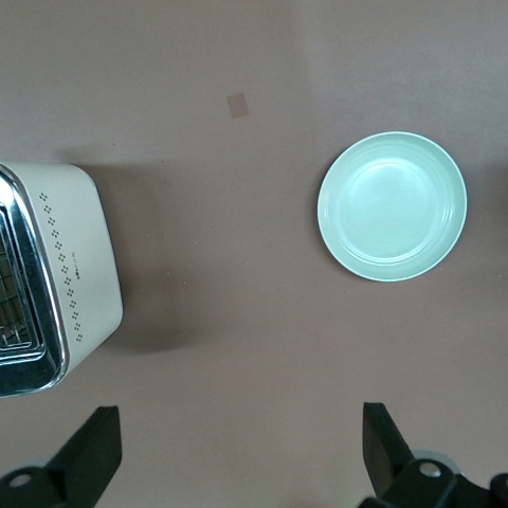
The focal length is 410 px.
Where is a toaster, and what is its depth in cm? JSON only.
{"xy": [25, 224], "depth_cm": 40.1}
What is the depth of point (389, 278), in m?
0.571
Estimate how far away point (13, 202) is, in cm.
39.6
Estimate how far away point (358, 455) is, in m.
0.649
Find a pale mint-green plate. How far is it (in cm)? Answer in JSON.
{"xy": [392, 196], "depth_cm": 56.4}
